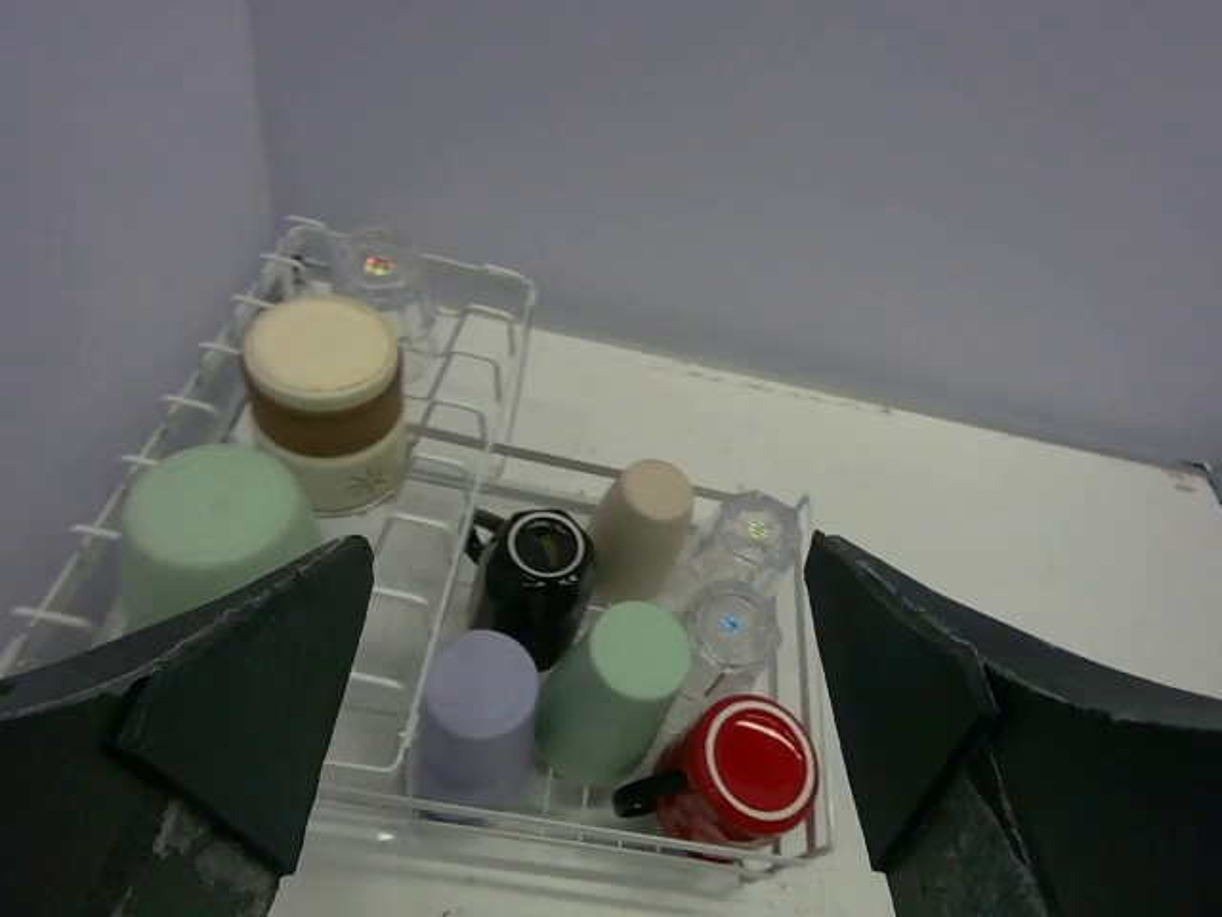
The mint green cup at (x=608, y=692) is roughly 0.07 meters across.
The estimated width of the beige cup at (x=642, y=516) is 0.07 meters.
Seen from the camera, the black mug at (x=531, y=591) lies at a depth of 0.45 meters.
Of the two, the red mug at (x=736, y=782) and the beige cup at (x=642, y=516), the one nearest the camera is the red mug.
